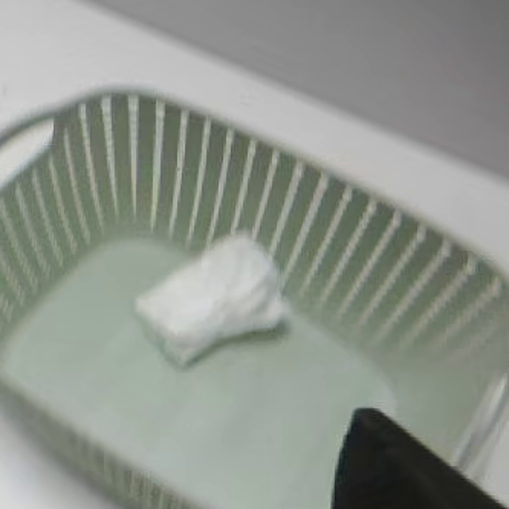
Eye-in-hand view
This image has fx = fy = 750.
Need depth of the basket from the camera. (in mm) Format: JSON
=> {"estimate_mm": 291}
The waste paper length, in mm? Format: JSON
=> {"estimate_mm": 63}
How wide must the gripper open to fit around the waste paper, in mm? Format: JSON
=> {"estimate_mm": 42}
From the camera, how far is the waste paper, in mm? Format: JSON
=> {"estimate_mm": 333}
